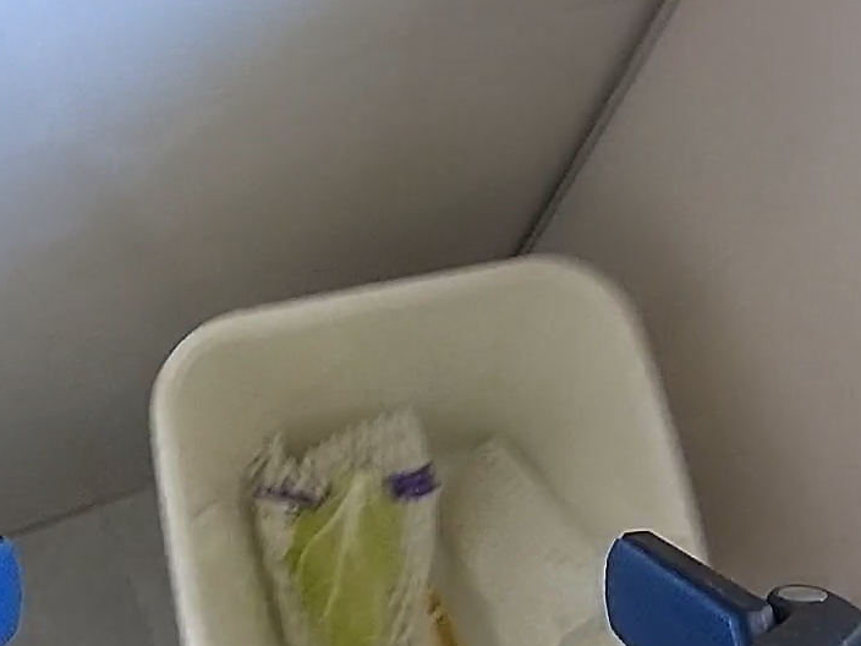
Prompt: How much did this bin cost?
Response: Can't tell from the photo.

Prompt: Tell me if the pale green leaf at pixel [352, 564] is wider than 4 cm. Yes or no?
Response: Yes

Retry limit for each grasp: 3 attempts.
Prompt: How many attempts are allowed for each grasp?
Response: 3 attempts

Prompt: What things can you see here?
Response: A cream bin, a white and green item with purple marks, other pale contents, plain walls, blue gripper tips.

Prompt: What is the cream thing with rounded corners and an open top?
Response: It is a bin, seen from above with some things inside it.

